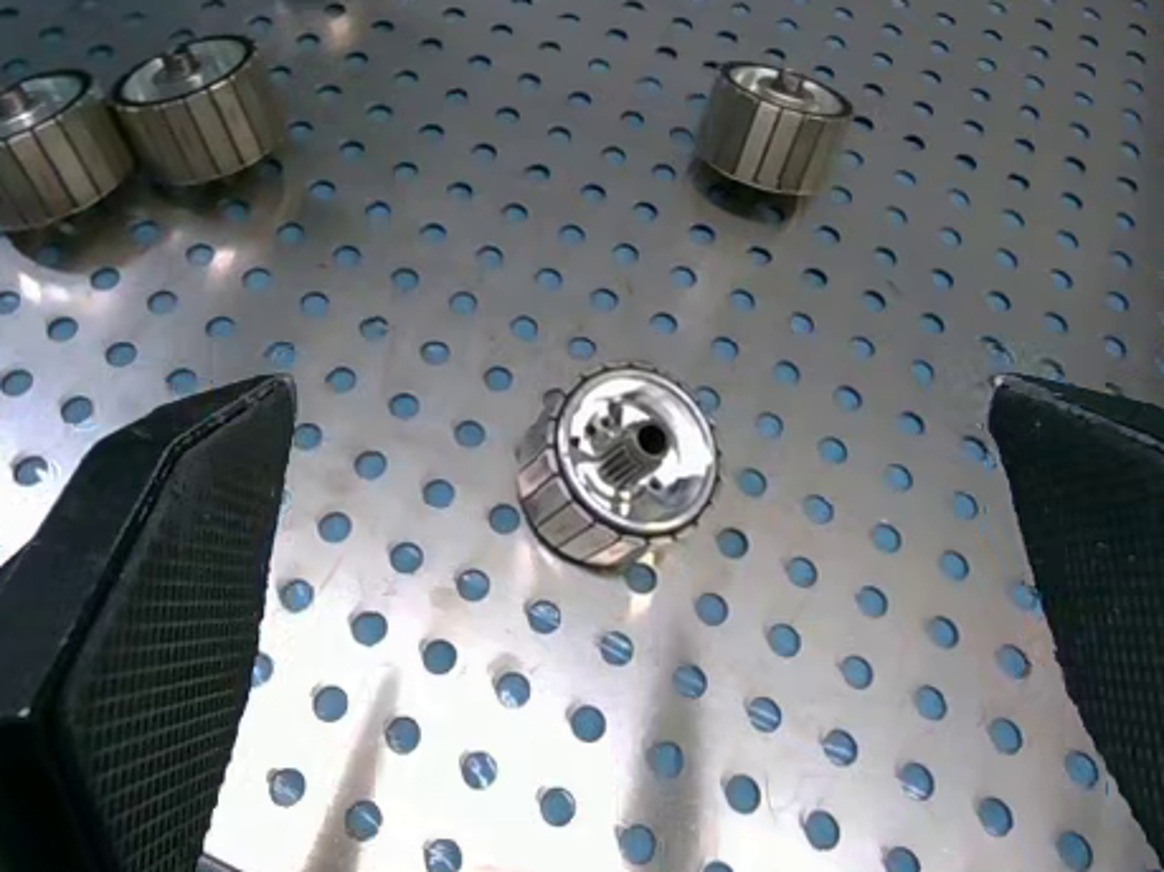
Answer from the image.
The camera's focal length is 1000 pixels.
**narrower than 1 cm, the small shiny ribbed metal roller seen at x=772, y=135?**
No.

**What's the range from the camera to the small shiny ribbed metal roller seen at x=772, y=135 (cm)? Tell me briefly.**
Somewhere near 23.5 cm.

